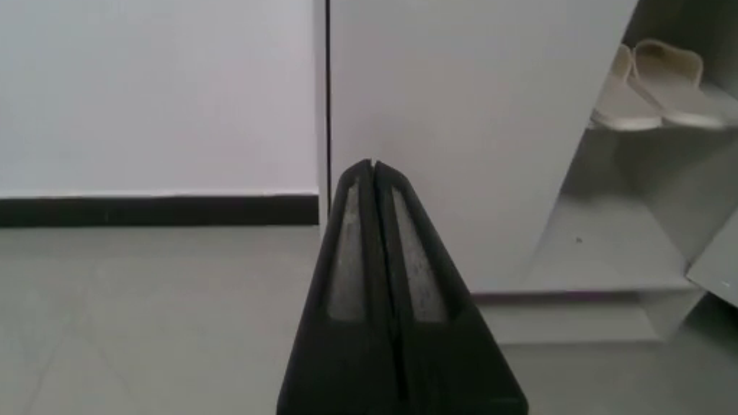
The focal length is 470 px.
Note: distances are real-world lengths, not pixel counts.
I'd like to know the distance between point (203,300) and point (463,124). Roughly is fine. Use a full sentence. The vector from point (203,300) to point (463,124) has a length of 54 centimetres.
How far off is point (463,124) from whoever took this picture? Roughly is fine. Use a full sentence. Point (463,124) has a depth from the camera of 45 centimetres.
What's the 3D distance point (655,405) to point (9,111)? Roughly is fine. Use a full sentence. In the real scene, point (655,405) and point (9,111) are separated by 107 centimetres, point to point.
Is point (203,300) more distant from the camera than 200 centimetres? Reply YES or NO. NO
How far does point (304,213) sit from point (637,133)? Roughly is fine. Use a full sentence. Taking depth into account, point (637,133) and point (304,213) are 57 centimetres apart.
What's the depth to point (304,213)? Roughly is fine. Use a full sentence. Point (304,213) appears at a camera distance of 88 centimetres.
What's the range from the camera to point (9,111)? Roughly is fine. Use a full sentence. Point (9,111) appears at a camera distance of 70 centimetres.
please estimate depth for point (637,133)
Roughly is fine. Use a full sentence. Point (637,133) lies at roughly 78 centimetres from the camera.
